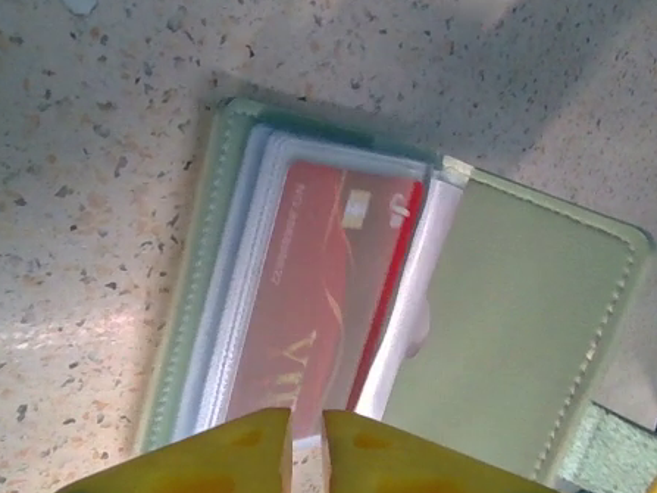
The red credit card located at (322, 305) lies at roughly six inches from the camera.
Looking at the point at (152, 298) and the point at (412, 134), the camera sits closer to the point at (152, 298).
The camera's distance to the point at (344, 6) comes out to six inches.
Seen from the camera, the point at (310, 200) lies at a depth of six inches.
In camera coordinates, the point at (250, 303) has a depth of six inches.
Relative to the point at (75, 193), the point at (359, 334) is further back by two inches.
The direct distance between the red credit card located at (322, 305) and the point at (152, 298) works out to two inches.
